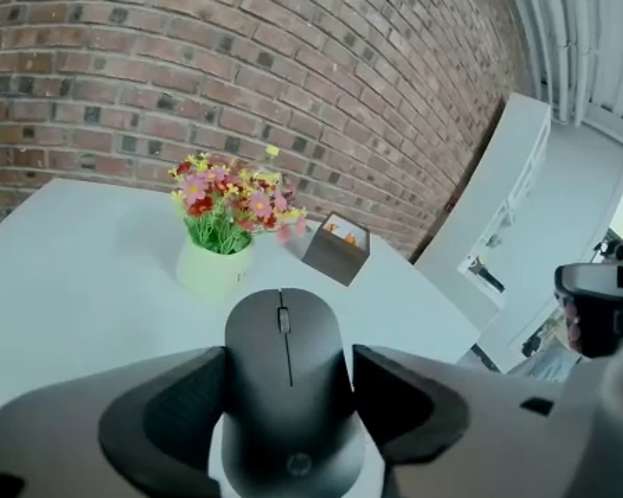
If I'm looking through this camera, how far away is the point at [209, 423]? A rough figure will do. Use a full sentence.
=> The point at [209, 423] lies at roughly 3 inches from the camera.
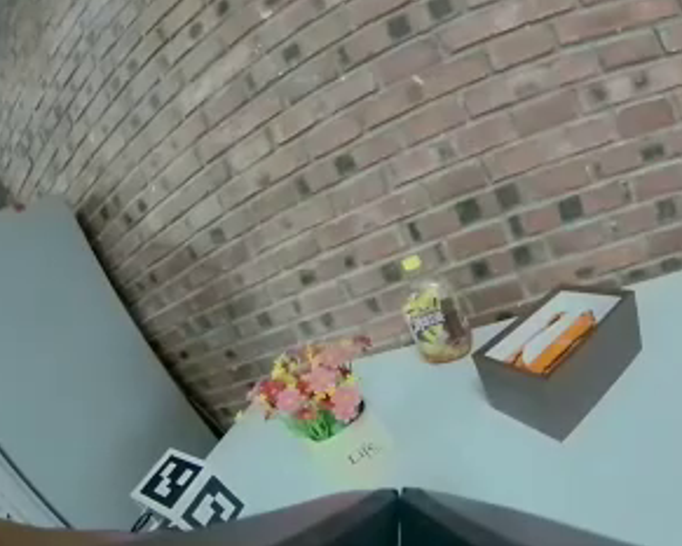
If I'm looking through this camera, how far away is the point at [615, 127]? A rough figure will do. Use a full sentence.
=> The point at [615, 127] lies at roughly 19 inches from the camera.
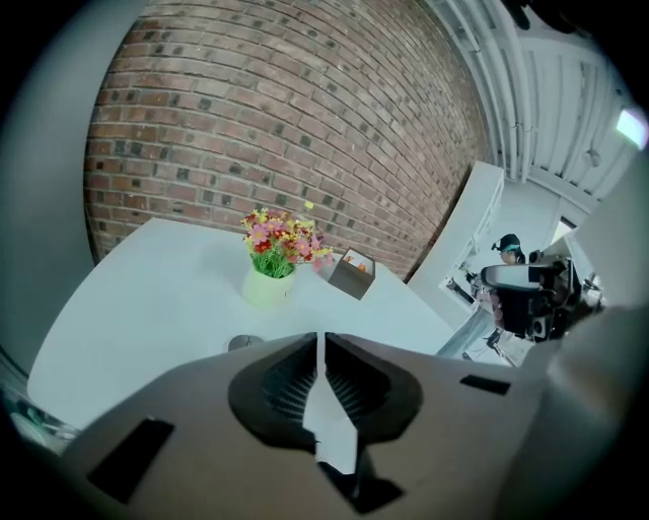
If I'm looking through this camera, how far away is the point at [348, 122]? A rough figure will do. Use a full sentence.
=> The point at [348, 122] lies at roughly 19 inches from the camera.
